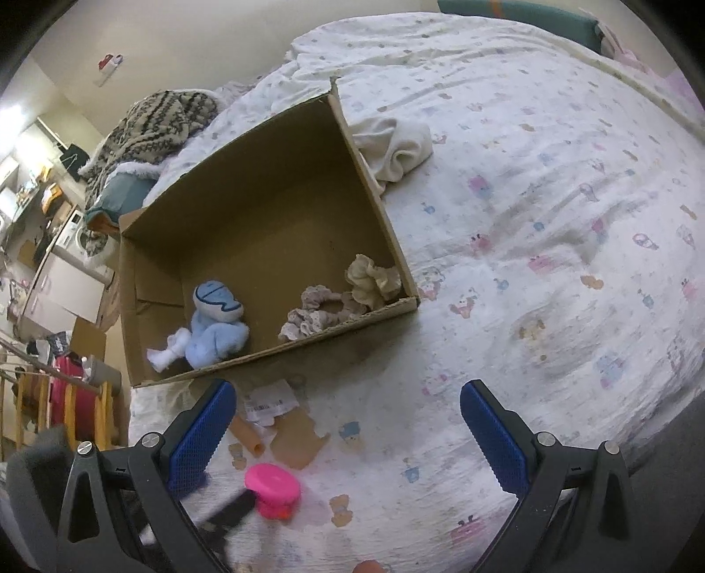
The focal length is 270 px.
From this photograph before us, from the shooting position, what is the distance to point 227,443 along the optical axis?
23.0 centimetres

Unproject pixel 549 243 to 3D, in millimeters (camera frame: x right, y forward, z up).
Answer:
(182, 194, 56)

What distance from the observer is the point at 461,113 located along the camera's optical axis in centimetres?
30.2

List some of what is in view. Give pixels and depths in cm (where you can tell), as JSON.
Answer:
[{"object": "cream cloth", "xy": [391, 146], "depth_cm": 25.6}, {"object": "crumpled paper slip", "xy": [269, 401], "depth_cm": 22.5}, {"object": "bed", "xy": [550, 185], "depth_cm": 20.7}, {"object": "light blue plush", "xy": [213, 324], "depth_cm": 24.4}, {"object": "cardboard box", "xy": [383, 206]}]

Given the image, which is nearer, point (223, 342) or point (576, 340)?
point (576, 340)

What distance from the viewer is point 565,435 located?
126 mm

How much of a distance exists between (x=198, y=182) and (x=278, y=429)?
24.6cm

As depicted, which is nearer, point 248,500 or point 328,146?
point 248,500

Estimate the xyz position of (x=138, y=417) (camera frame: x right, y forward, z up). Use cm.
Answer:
(-30.6, 27.8, -16.1)

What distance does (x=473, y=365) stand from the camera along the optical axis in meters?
0.175

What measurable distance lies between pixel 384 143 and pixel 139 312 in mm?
335

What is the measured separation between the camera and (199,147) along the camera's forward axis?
0.622m

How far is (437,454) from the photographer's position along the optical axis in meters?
0.157

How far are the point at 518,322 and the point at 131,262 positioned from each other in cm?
39.1

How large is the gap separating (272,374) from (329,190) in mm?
195

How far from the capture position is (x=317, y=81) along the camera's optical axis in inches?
23.88

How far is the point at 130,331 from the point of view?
0.717 feet

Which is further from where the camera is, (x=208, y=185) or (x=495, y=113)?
(x=495, y=113)
